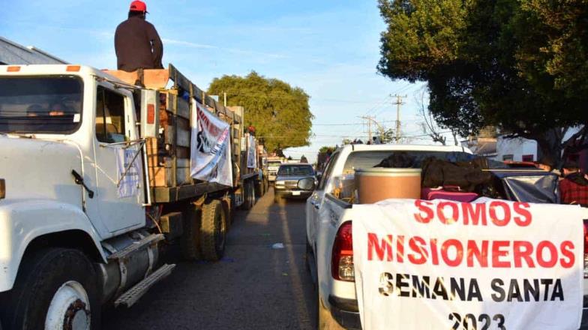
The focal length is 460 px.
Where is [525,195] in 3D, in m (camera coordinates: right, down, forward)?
(2.02, 0.27, 4.05)

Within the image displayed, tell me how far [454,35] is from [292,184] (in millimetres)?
8315

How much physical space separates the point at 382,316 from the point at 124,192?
2840 millimetres

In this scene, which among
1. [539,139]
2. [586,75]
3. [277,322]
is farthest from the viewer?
[539,139]

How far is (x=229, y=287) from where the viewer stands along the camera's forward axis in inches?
237

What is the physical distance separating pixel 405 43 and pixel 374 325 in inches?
491

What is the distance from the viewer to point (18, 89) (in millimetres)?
4023

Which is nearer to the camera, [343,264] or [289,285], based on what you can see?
[343,264]

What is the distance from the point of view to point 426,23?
13320mm

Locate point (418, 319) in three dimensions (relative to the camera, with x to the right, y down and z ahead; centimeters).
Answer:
(75, 93, 279)

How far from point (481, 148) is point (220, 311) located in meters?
37.1

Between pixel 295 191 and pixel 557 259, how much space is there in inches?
613

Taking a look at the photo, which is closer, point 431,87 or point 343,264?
point 343,264

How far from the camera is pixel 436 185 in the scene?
4.05 meters

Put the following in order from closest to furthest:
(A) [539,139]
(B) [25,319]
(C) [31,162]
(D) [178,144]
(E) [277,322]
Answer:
(B) [25,319] < (C) [31,162] < (E) [277,322] < (D) [178,144] < (A) [539,139]

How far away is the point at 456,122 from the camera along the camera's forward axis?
16.0 metres

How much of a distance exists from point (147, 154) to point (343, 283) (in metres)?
3.04

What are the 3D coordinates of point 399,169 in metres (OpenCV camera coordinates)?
(0.80, 0.04, 3.53)

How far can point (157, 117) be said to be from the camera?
4.55 m

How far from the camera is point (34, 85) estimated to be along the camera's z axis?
13.2ft

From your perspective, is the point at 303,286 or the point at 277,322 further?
the point at 303,286

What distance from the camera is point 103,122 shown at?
4.30 m

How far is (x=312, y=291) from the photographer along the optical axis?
5.86m
